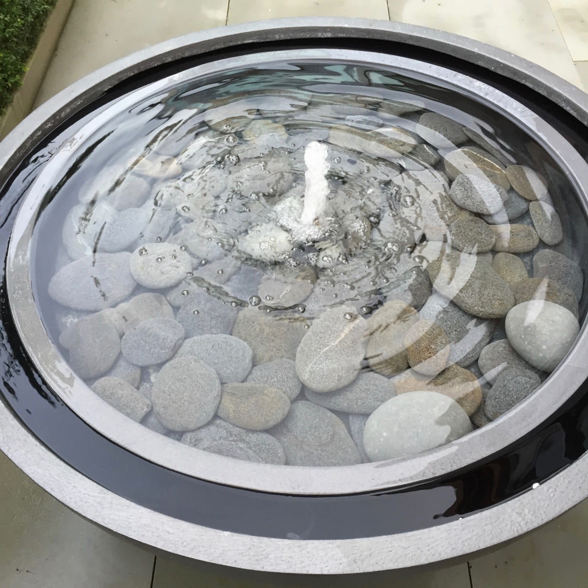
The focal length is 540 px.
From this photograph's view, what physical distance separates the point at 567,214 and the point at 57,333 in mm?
1192

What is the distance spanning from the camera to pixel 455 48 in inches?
62.4

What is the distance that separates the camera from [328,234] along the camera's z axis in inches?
54.1

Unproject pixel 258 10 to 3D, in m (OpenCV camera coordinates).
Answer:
(-0.19, -1.50, 2.88)

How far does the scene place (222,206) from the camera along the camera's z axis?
55.7 inches

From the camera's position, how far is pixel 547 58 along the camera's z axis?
2562 mm

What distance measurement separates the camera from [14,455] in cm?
91

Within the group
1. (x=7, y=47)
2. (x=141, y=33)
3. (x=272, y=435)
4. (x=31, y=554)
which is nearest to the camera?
(x=272, y=435)

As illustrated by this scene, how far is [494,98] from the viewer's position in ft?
4.88

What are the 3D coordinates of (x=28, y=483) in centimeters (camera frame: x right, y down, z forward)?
(-65, 47, 134)

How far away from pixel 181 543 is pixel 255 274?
63 cm

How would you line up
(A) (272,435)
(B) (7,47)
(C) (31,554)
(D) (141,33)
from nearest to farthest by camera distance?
(A) (272,435), (C) (31,554), (B) (7,47), (D) (141,33)

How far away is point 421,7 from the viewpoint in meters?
2.86

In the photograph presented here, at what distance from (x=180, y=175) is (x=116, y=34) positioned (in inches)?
68.9

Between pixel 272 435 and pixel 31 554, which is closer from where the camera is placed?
pixel 272 435

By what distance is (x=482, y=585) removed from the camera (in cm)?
116

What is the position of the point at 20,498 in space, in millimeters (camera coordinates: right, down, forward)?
(-662, 495, 1315)

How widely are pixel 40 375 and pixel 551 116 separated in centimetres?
138

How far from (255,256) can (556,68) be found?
6.55 feet

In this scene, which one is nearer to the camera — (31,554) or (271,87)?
(31,554)

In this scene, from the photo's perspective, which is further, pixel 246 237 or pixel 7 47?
pixel 7 47

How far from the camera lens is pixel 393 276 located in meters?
1.28

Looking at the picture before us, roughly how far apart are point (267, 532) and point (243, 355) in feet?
1.28
